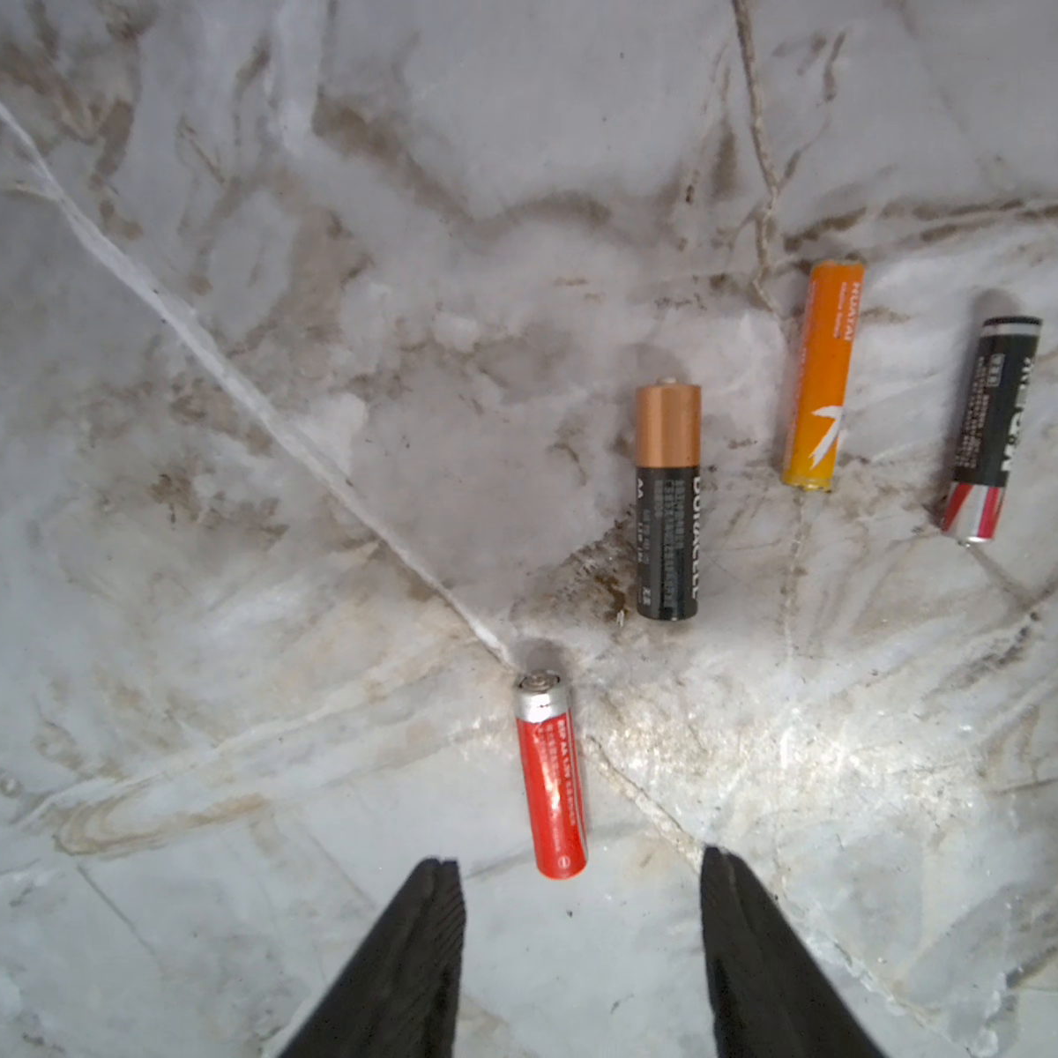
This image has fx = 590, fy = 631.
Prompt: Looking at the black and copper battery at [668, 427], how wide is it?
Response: It measures about 14 millimetres.

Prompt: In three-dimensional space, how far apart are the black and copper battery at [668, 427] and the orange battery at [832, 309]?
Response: Straight line: 39 millimetres.

